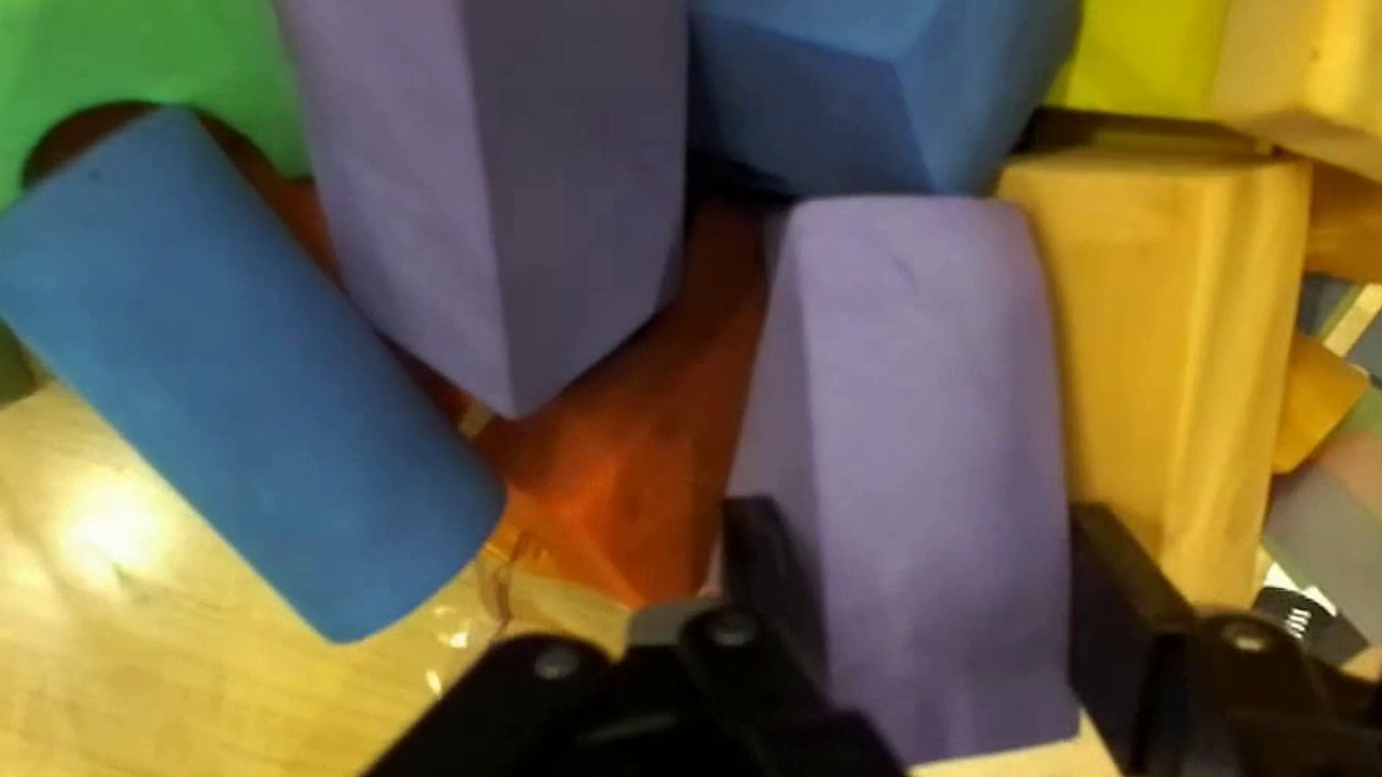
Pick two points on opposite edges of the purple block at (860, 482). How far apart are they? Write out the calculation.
Real span ~ 5.0 cm
Endpoints: (728, 489), (1065, 472)
Span in pixels = sqrt((1065 - 728)**2 + (489 - 472)**2) = 337 px
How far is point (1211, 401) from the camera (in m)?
0.165
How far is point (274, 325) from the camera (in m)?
0.165
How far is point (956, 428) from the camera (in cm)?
15.4
